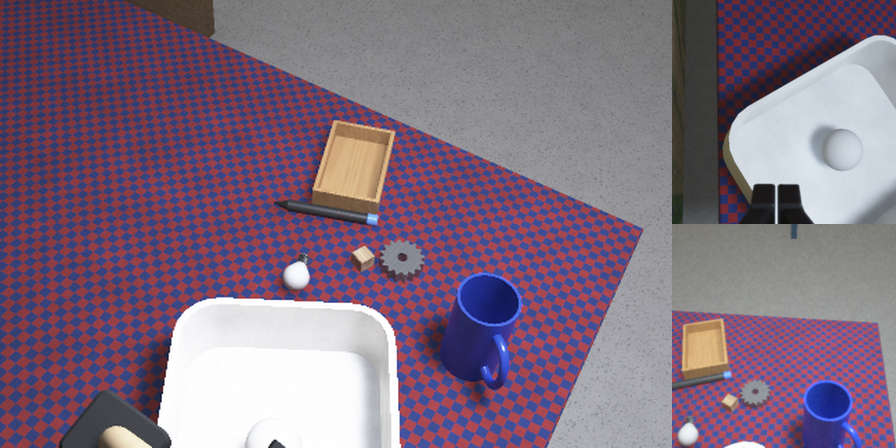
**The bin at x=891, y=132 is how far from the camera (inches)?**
19.5

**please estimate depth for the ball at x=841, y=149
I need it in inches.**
16.1

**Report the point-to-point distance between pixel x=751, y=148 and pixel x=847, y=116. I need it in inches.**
6.0

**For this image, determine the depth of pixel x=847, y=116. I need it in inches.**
19.0

